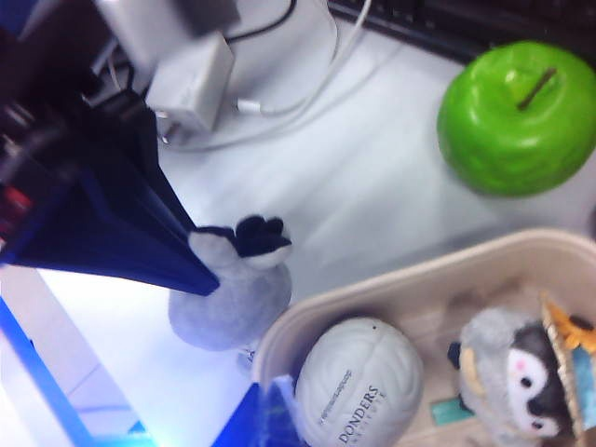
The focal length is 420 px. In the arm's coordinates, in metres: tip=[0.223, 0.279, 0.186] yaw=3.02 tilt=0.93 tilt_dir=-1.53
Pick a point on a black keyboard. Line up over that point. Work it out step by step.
Black keyboard: at (456, 28)
Going straight down, the gripper lands at: (338, 386)
Offset right in the picture ≈ 0.078 m
Offset up in the picture ≈ 0.219 m
Picture right, in the arm's axes = (cos(yaw), sin(yaw)) = (cos(3.02), sin(3.02)) = (-0.993, 0.121)
Picture up, in the arm's axes = (-sin(yaw), cos(yaw)) = (-0.121, -0.993)
Move = offset right · picture right + offset up · picture up = 0.078 · (-0.993, 0.121) + 0.219 · (-0.121, -0.993) = (-0.104, -0.208) m
Goal = tip + move = (0.223, 0.279) + (-0.104, -0.208) = (0.119, 0.071) m
Distance to move = √((-0.104)² + (-0.208)²) = 0.233 m
Lined up already (within 0.02 m)? 0.233 ≥ 0.02, so no
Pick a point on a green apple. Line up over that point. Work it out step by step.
Green apple: at (516, 126)
Going straight down, the gripper lands at: (338, 386)
Offset right in the picture ≈ 0.090 m
Offset up in the picture ≈ 0.118 m
Picture right, in the arm's axes = (cos(yaw), sin(yaw)) = (cos(3.02), sin(3.02)) = (-0.993, 0.121)
Picture up, in the arm's axes = (-sin(yaw), cos(yaw)) = (-0.121, -0.993)
Move = offset right · picture right + offset up · picture up = 0.090 · (-0.993, 0.121) + 0.118 · (-0.121, -0.993) = (-0.104, -0.106) m
Goal = tip + move = (0.223, 0.279) + (-0.104, -0.106) = (0.119, 0.173) m
Distance to move = √((-0.104)² + (-0.106)²) = 0.148 m
Lined up already (within 0.02 m)? 0.148 ≥ 0.02, so no
